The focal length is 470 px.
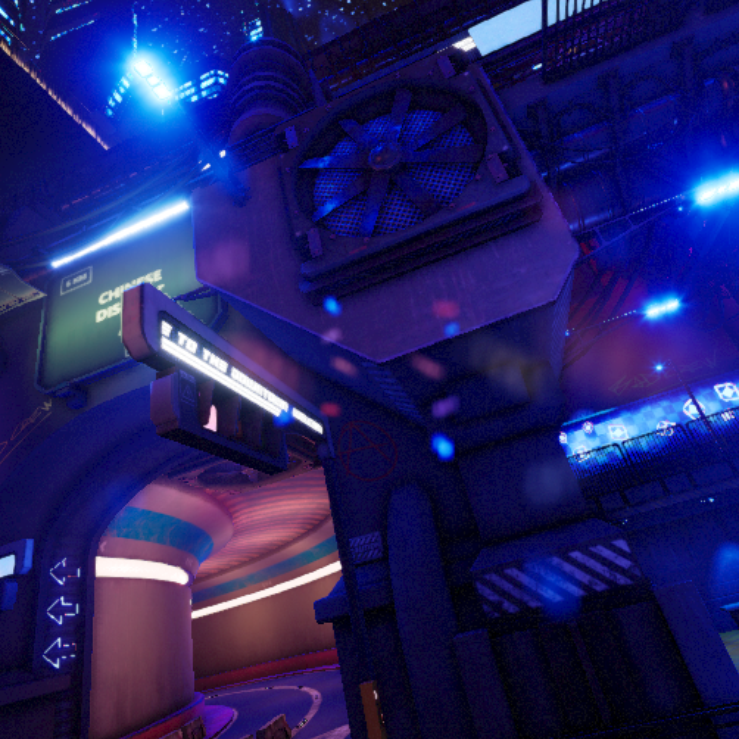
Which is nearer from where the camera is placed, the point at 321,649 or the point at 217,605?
the point at 321,649

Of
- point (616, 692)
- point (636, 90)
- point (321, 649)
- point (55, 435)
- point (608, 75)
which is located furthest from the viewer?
point (321, 649)

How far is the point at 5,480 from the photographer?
16.9 metres

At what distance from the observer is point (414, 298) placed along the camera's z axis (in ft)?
27.9

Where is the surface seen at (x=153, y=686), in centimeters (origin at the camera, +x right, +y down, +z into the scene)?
(-1041, 1533, 2315)

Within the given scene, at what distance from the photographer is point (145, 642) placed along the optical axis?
2327 cm

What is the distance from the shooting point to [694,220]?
20.8 meters

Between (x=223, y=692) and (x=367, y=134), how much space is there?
54.1m

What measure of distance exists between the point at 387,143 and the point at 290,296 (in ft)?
11.2

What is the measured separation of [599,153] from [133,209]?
18.8 m

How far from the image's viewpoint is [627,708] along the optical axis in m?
7.11

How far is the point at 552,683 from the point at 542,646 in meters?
0.52

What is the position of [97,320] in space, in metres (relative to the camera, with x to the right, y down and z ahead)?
(-9.99, -1.83, 17.58)

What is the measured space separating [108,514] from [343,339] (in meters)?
17.6

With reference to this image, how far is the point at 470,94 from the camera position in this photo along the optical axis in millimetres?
8612

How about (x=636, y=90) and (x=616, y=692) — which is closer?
(x=616, y=692)

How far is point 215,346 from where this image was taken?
6.41 meters

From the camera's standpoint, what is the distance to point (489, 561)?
9.02 meters

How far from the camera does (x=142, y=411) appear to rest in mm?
17993

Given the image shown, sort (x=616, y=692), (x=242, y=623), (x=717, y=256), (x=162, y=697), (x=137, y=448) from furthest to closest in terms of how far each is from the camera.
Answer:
(x=242, y=623) → (x=162, y=697) → (x=717, y=256) → (x=137, y=448) → (x=616, y=692)

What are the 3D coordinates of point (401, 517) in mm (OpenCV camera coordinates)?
(776, 3569, 11401)

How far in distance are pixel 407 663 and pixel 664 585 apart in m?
5.06

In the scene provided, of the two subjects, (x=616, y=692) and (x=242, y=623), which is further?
(x=242, y=623)
